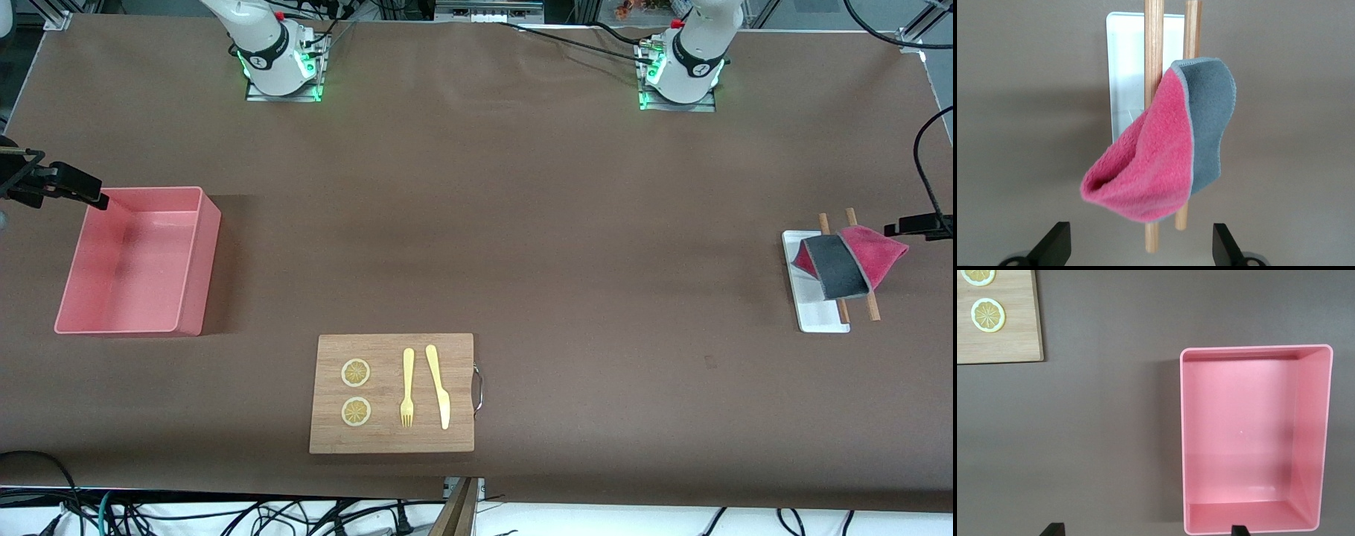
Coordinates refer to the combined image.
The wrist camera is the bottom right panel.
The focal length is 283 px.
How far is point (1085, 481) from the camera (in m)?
0.590
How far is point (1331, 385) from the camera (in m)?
0.552
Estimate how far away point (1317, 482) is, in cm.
49.5
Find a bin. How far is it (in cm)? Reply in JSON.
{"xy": [1255, 527], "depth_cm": 51.2}
